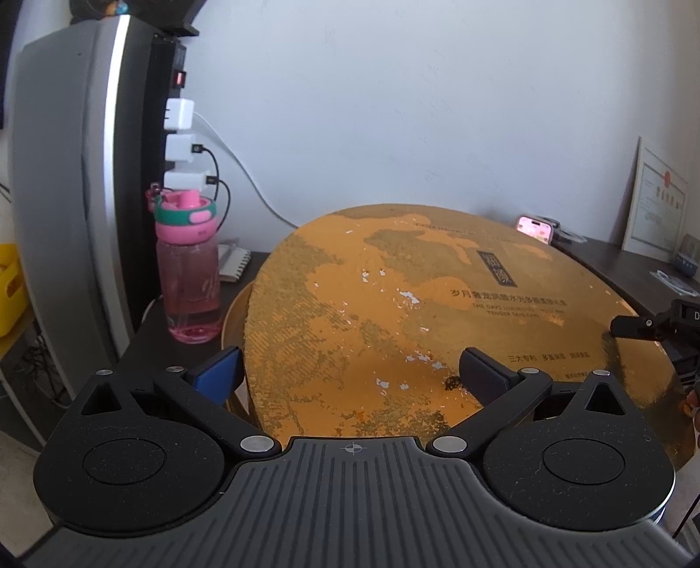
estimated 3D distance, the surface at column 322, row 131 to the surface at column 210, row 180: 210 millimetres.
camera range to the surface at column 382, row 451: 58 millimetres.
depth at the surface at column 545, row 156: 596 millimetres.
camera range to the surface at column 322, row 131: 530 millimetres.
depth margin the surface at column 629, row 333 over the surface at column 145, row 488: 150 millimetres.
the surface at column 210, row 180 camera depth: 457 millimetres.
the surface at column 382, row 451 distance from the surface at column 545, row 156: 736 millimetres.
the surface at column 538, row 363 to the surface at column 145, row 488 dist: 199 millimetres.
